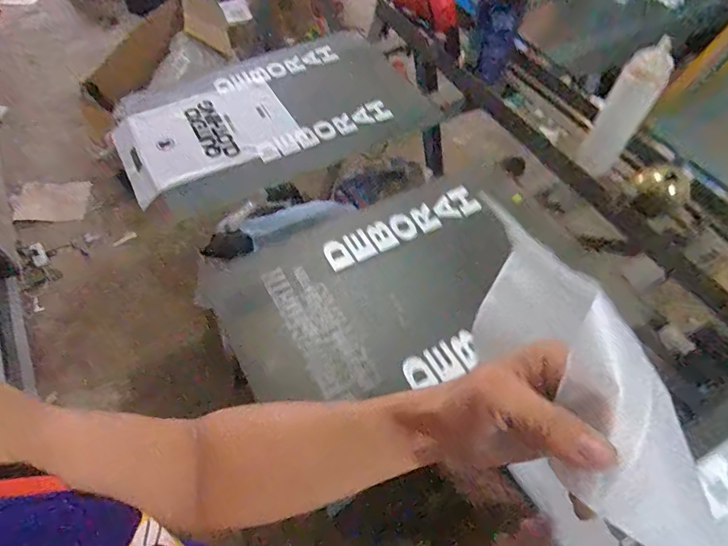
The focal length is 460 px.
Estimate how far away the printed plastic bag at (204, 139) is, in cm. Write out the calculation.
Edges: (123, 170), (278, 98)
Physical size ≈ 36.7 cm
Apparent size = √((278 - 123)² + (170 - 98)²) = 171 px
Distance from the camera = focal length × physical size / apparent size = 460 × 36.7 / 171 = 98.7 cm
